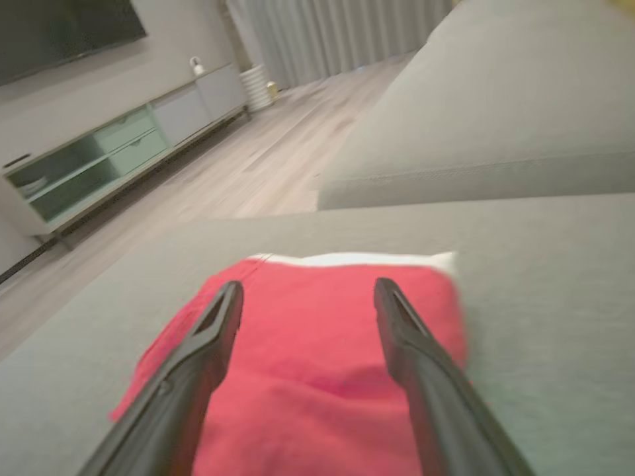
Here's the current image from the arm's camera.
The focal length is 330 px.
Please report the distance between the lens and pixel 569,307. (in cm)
17.1 centimeters.
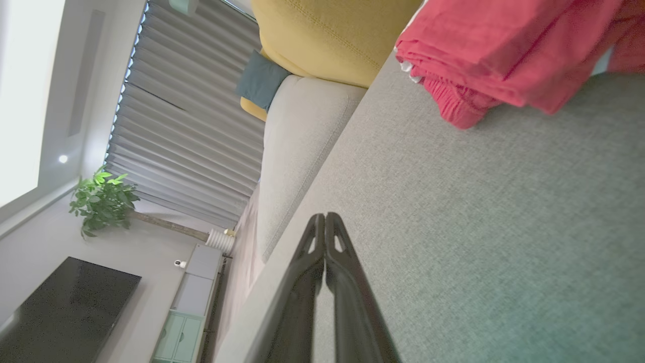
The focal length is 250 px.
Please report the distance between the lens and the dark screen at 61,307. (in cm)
207.2 centimeters.
